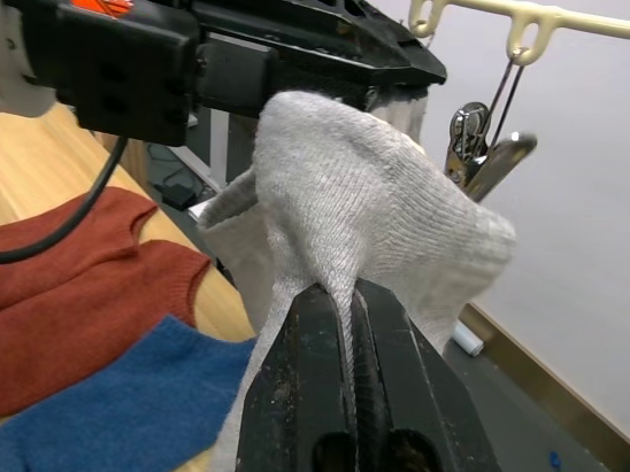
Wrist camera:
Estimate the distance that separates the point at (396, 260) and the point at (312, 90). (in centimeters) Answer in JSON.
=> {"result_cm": 5.2}
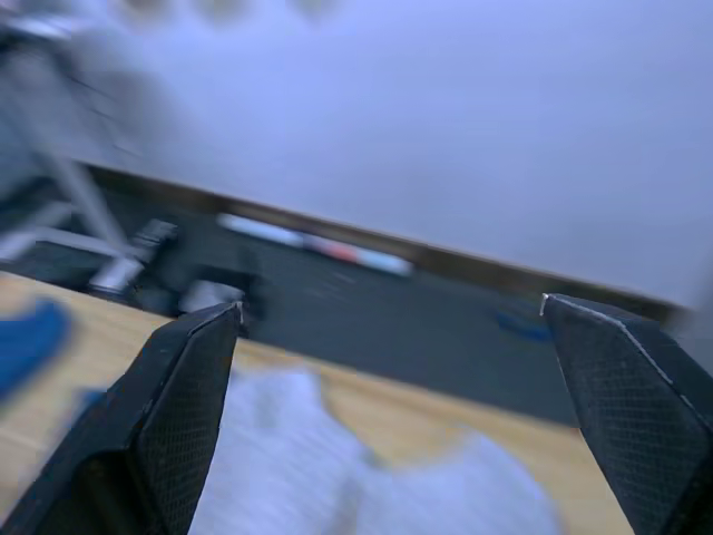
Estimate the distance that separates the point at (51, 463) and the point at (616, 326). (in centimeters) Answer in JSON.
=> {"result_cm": 9.1}
